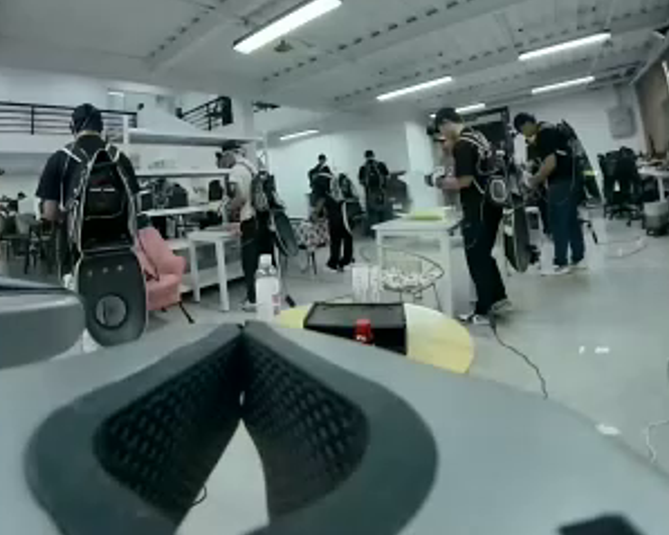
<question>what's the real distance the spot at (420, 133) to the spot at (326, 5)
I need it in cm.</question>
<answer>~315 cm</answer>
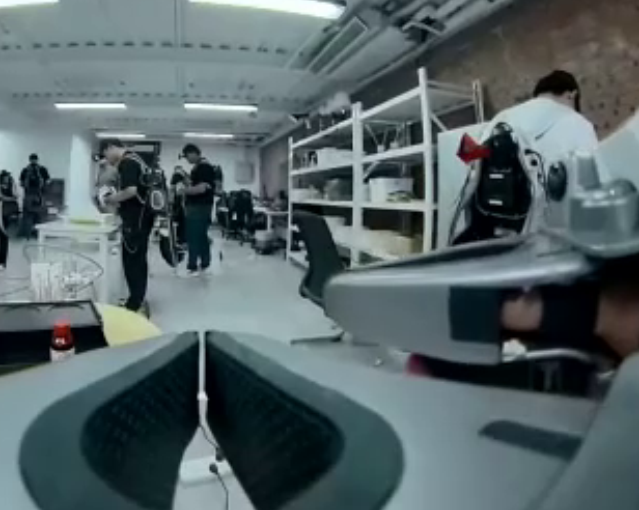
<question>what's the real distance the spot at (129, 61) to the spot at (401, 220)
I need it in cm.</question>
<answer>~365 cm</answer>
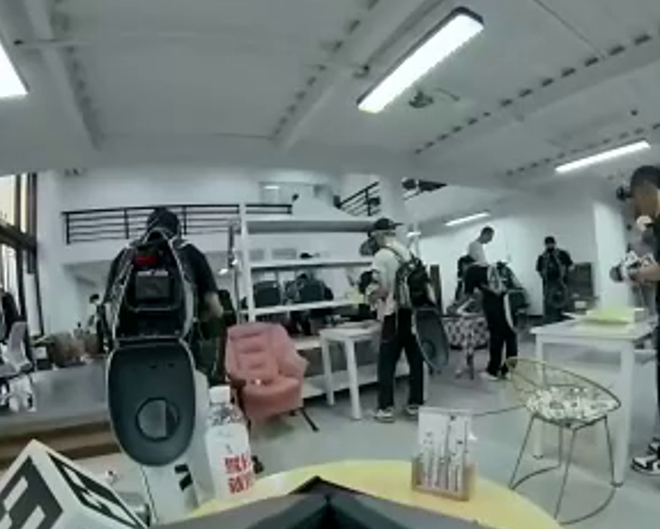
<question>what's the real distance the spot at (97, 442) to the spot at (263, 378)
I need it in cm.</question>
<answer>~143 cm</answer>
